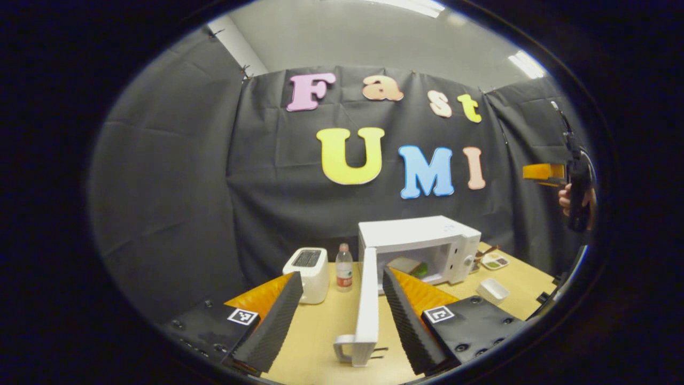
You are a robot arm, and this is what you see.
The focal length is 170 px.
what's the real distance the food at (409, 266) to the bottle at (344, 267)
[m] 0.289 meters
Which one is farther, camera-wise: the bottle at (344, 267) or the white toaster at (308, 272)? the bottle
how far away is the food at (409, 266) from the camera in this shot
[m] 0.631 meters
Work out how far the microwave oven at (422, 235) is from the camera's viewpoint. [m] 0.517 meters
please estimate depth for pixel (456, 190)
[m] 0.866 meters
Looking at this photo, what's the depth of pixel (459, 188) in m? 0.866 meters
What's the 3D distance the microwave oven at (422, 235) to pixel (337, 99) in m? 0.894 meters
